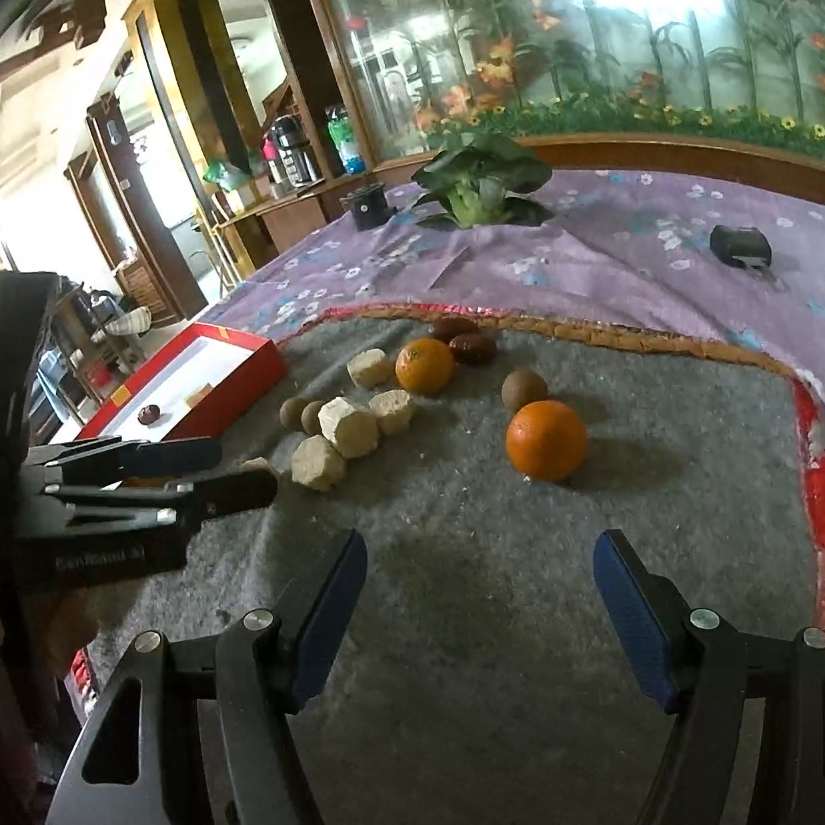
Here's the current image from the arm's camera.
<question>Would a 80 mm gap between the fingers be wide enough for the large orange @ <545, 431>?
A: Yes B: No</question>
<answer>A</answer>
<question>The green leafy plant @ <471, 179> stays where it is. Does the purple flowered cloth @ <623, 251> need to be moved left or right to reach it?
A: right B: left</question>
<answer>B</answer>
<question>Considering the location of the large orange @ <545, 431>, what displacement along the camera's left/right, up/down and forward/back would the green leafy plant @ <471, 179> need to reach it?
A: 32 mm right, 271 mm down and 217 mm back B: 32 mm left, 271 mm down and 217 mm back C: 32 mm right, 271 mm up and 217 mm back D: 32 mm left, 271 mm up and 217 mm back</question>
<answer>A</answer>
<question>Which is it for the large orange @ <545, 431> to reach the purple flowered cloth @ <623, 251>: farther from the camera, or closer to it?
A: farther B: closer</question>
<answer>A</answer>
